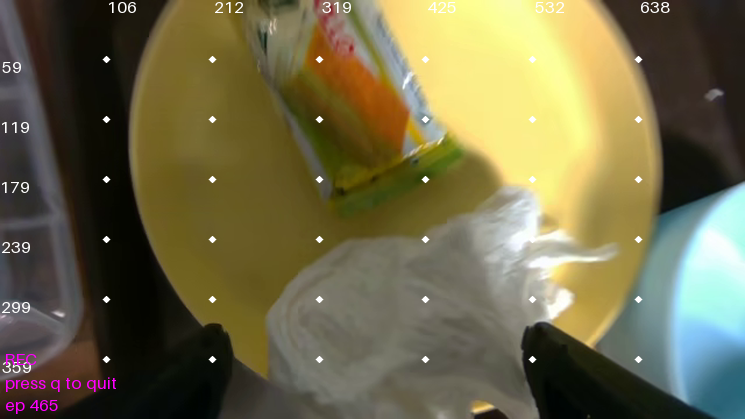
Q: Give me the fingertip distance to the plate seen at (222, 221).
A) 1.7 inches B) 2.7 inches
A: B) 2.7 inches
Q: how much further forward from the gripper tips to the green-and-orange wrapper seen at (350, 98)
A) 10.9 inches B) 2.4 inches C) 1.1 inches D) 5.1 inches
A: B) 2.4 inches
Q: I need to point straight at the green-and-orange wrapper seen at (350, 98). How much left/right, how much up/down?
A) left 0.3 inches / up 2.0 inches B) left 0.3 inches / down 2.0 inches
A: A) left 0.3 inches / up 2.0 inches
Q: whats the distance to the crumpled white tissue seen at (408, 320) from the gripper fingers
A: 0.4 inches
